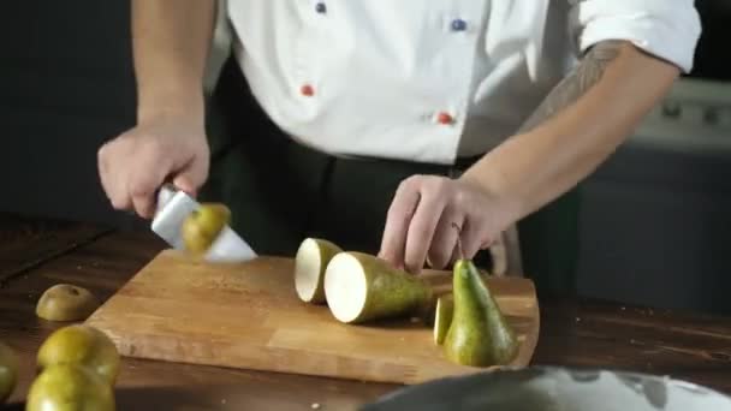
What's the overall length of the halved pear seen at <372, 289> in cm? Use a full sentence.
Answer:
From one end to the other, the halved pear seen at <372, 289> is roughly 11 centimeters.
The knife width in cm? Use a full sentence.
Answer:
Measured across, the knife comes to 5 centimeters.
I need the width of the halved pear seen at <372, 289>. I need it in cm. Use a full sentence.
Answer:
A grasp on the halved pear seen at <372, 289> requires a jaw opening of about 6 centimeters.
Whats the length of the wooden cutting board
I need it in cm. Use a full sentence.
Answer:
End to end, the wooden cutting board spans about 42 centimeters.
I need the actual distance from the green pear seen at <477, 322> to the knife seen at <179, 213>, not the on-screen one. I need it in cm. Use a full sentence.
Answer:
As the crow flies, the green pear seen at <477, 322> to the knife seen at <179, 213> is 37 centimeters.
